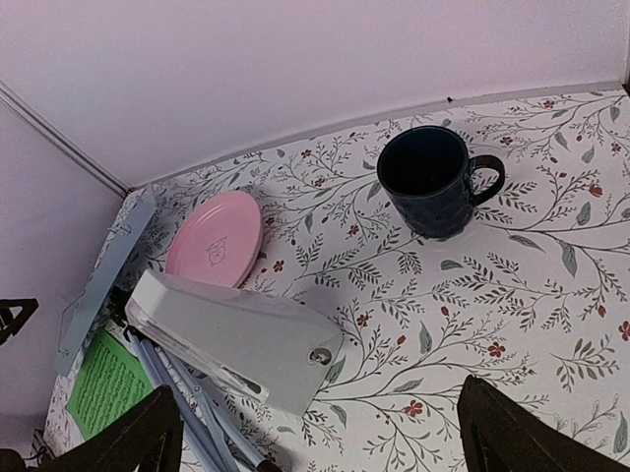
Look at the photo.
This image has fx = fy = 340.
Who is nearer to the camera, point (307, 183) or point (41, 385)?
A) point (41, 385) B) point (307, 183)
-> B
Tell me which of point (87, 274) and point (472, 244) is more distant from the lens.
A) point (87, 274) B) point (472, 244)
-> A
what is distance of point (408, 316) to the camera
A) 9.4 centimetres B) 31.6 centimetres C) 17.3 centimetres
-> B
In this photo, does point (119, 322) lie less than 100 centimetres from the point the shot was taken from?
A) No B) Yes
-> B
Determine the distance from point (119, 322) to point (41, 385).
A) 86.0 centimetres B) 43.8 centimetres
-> B
